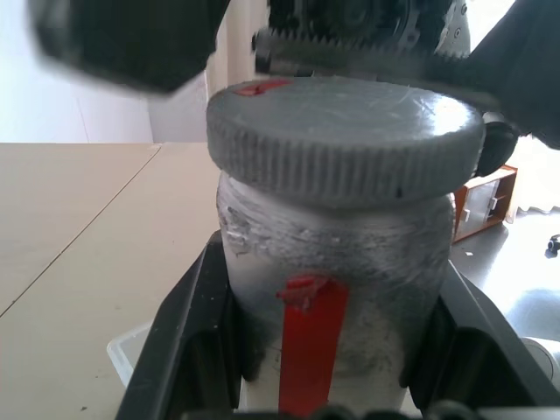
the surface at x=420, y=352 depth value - 6.7 centimetres
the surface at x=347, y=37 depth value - 9.1 centimetres
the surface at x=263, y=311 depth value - 6.1 centimetres
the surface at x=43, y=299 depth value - 29.7 centimetres
